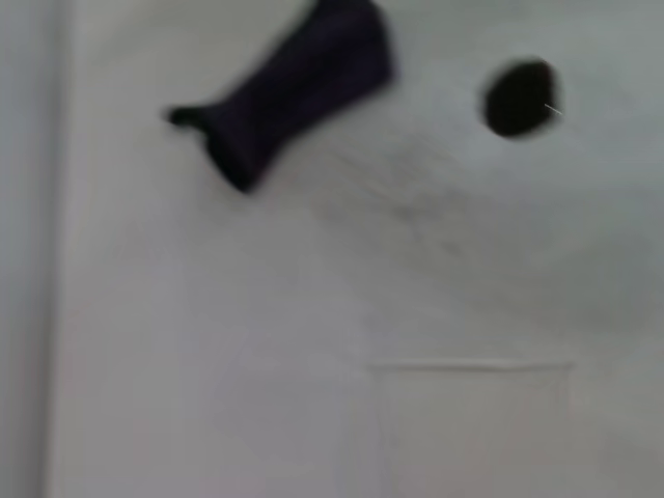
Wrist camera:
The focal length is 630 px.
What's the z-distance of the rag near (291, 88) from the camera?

About 33.2 cm.

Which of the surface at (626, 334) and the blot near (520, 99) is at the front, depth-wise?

The surface at (626, 334).

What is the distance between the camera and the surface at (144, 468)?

About 30.8 cm.

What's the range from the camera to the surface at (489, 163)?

About 27.1 cm.

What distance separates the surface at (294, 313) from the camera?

About 29.6 cm.

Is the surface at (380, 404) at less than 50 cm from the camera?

Yes.

